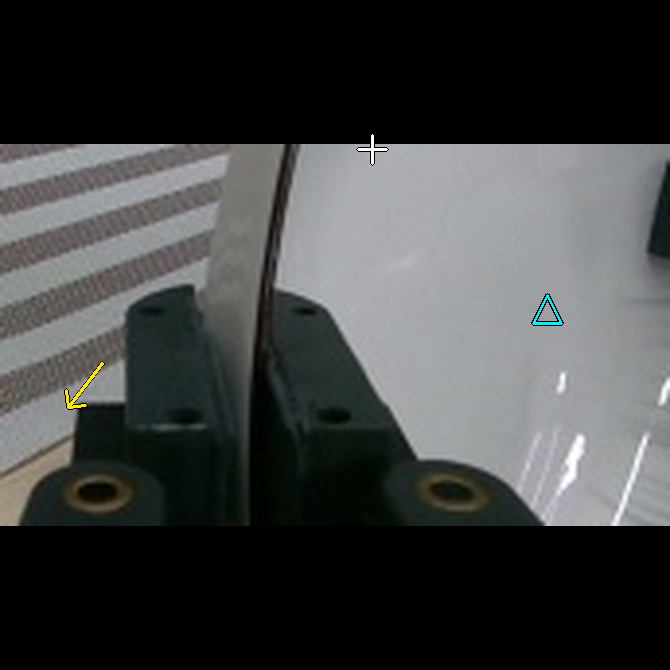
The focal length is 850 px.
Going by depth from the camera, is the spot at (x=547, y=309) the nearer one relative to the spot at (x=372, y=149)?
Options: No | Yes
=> No
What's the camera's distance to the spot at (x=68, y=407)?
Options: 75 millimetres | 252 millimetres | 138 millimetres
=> 252 millimetres
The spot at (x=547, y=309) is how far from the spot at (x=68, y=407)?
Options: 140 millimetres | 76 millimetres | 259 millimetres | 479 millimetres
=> 140 millimetres
